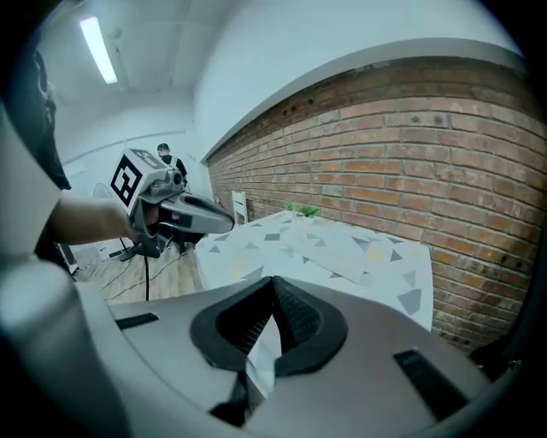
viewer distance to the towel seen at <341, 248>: 0.419 m.
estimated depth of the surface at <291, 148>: 0.725 m.
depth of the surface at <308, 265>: 0.362 m.
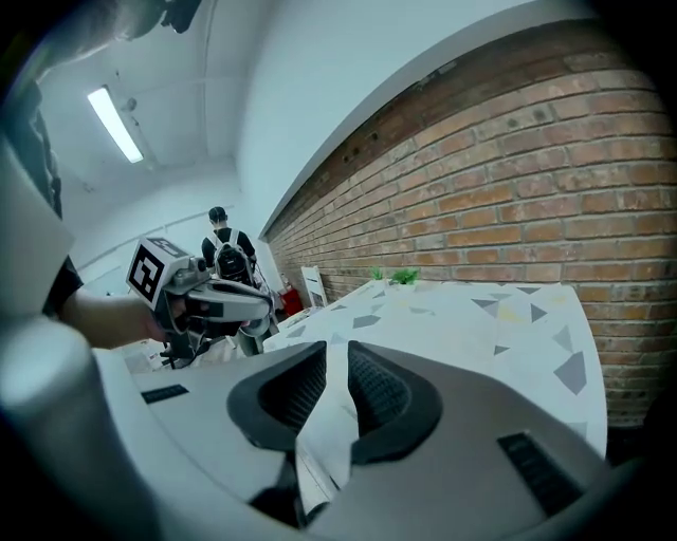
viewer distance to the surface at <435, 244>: 0.526 m.
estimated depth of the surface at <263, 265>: 2.611 m.
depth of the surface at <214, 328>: 0.164 m.
